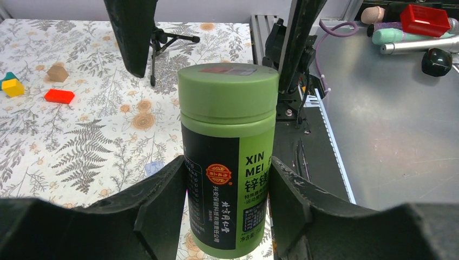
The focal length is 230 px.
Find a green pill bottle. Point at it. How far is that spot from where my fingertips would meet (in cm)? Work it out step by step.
Where the fingertips would meet: pixel (227, 161), depth: about 14.9 cm
Green pill bottle: pixel (227, 90), depth: about 9.4 cm
Ahead = object depth - fingertip depth = 9.4 - 14.9 = -5.5 cm
Right of the fingertips: about 0.1 cm
Down from the fingertips: about -3.5 cm
Total distance = sqrt(ahead^2 + right^2 + down^2) = sqrt((-5.5)^2 + 0.1^2 + (-3.5)^2) = 6.5 cm
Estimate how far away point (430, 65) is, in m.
0.570
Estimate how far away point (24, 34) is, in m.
0.629
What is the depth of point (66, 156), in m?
0.418
